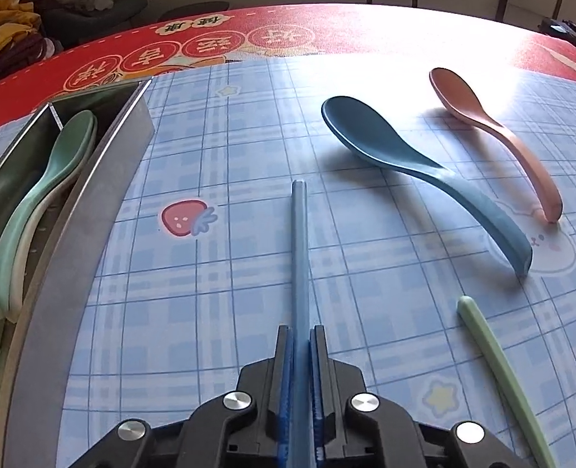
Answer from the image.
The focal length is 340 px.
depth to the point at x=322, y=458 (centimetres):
6
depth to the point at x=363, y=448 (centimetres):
6
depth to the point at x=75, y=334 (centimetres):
13
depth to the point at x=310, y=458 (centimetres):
10
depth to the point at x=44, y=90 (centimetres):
31
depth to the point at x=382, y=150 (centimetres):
18
